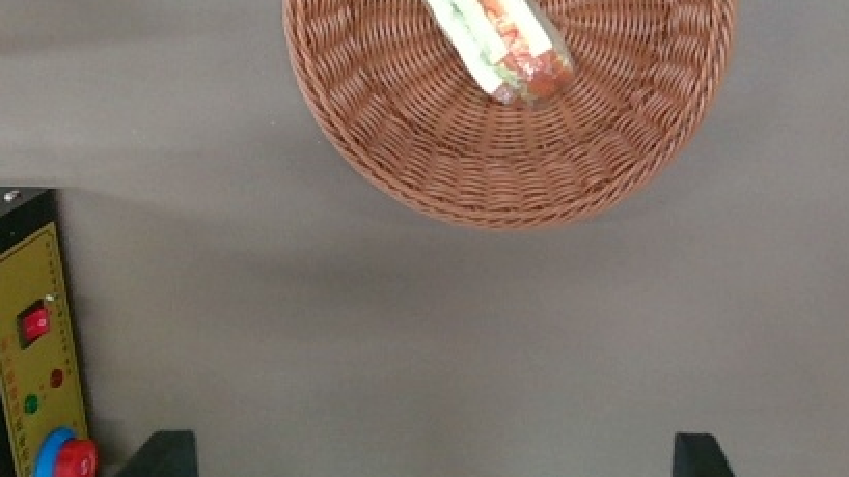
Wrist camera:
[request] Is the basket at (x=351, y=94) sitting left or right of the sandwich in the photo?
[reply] left
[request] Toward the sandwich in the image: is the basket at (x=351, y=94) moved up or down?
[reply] up
